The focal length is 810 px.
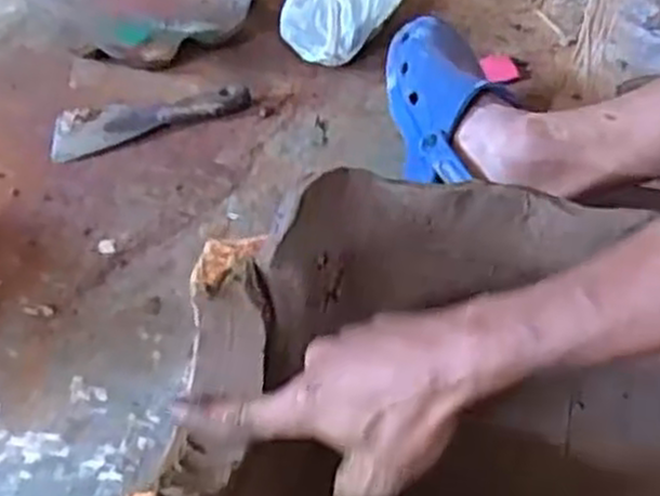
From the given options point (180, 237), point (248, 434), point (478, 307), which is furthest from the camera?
point (180, 237)

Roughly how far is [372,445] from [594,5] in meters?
0.643

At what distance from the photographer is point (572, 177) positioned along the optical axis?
1.938 feet

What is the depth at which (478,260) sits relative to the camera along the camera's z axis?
0.512 m

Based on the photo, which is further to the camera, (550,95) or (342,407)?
(550,95)

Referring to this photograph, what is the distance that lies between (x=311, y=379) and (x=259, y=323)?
58 millimetres

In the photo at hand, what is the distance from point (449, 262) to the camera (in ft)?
1.695

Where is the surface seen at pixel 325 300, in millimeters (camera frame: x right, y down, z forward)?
(-1, 31, 511)

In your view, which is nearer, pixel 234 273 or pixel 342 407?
pixel 342 407

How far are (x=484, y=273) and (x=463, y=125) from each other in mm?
164

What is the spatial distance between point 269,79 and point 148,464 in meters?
0.419

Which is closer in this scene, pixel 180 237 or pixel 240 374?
pixel 240 374

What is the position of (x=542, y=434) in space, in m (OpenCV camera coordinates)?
(0.137, 0.120, 0.522)

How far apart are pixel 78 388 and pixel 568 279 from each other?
396mm

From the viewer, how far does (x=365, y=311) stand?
53.0 cm

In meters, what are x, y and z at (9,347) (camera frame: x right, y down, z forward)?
(-0.238, 0.072, 0.683)

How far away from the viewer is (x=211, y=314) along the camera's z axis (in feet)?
1.654

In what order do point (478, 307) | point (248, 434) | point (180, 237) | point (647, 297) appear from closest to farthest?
point (647, 297)
point (478, 307)
point (248, 434)
point (180, 237)

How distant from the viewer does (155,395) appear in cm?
63.6

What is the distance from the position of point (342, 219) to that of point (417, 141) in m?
0.183

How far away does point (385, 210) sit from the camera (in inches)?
19.70

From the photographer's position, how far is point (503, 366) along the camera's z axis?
15.80 inches

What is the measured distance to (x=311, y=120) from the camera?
2.659ft
